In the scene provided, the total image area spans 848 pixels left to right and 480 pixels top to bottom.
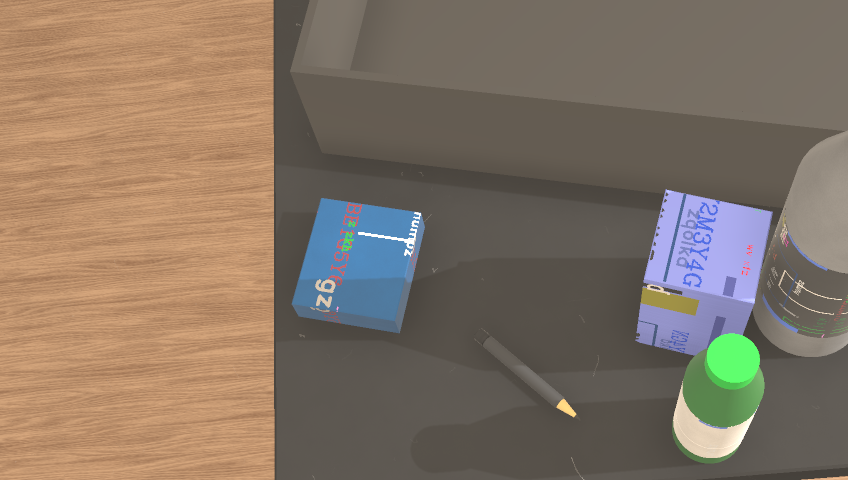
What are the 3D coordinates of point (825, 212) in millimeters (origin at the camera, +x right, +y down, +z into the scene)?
(226, -15, 675)

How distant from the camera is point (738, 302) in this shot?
2.453 feet

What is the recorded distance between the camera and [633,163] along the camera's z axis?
876mm

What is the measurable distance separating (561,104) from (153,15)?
131.5 centimetres

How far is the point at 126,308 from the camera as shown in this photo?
5.795ft

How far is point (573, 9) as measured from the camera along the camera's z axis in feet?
3.231

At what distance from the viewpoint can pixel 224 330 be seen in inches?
68.26

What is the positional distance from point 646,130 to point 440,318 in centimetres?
20.4

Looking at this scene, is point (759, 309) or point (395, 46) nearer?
point (759, 309)

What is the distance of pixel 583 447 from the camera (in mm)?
836

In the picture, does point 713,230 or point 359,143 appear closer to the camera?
point 713,230

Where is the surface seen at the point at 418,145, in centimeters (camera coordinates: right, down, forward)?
(-0.4, -7.2, 91.5)

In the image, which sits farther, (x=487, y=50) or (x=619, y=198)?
(x=487, y=50)

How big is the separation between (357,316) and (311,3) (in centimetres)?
23.0

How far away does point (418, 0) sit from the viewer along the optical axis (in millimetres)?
1006

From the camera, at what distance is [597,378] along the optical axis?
85.6 centimetres

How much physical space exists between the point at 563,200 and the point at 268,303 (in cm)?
90.0

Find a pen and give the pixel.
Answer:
[524, 372]
